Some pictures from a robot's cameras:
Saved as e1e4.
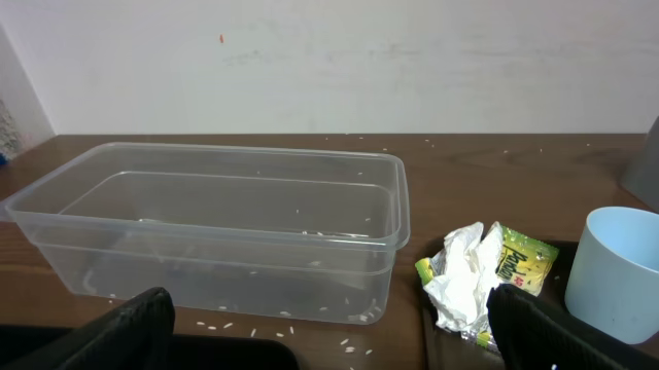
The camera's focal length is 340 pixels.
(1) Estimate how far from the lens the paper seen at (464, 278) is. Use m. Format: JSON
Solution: {"value_m": 0.249}
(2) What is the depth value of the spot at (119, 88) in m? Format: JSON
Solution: {"value_m": 0.594}
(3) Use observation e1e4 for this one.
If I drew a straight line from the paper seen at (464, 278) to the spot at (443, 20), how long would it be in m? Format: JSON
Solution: {"value_m": 0.427}
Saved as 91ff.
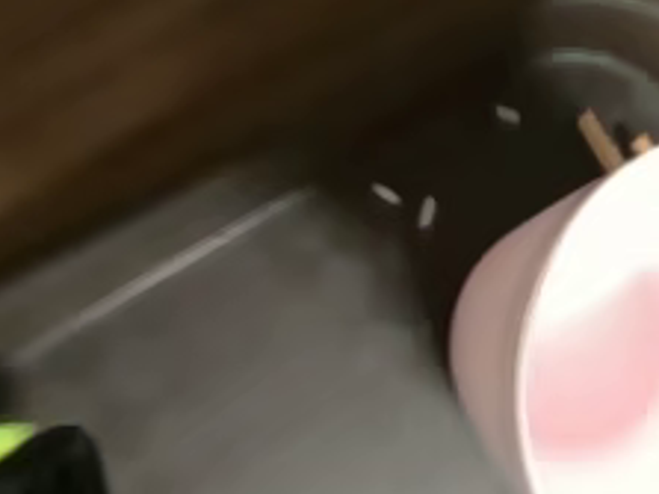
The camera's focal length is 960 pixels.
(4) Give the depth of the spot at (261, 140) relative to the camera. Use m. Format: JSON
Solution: {"value_m": 0.213}
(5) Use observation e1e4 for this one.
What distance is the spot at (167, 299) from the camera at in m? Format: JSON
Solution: {"value_m": 0.093}
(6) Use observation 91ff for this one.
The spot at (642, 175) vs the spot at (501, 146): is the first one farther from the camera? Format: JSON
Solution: {"value": false}
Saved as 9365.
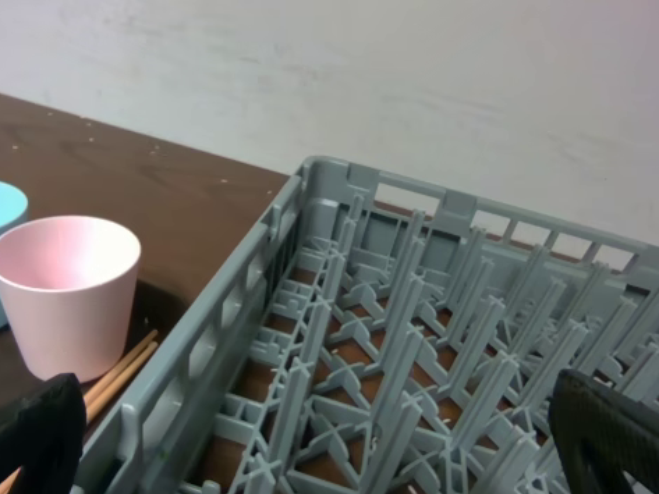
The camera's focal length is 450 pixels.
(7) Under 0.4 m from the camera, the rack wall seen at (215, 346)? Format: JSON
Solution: {"value": true}
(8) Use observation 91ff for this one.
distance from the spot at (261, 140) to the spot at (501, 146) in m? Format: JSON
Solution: {"value_m": 0.054}
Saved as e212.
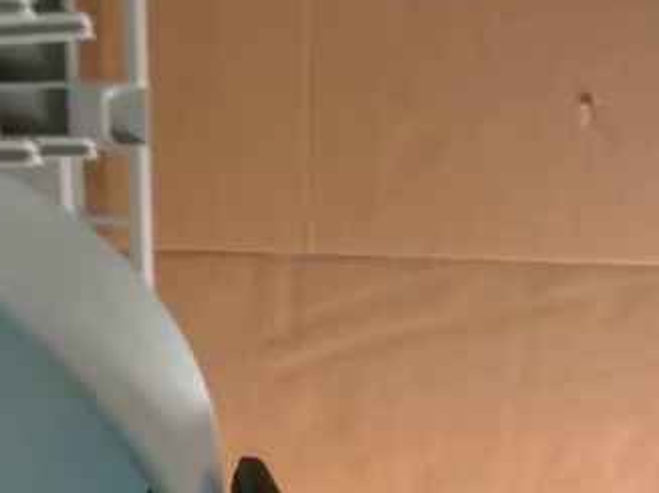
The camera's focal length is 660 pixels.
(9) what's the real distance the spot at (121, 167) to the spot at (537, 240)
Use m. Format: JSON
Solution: {"value_m": 0.317}
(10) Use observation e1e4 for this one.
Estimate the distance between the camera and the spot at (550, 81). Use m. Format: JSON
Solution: {"value_m": 0.554}
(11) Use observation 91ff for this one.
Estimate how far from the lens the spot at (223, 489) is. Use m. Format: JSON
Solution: {"value_m": 0.211}
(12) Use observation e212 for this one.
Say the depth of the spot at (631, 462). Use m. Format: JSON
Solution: {"value_m": 0.538}
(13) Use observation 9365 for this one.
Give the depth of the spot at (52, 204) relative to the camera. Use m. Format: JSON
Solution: {"value_m": 0.444}
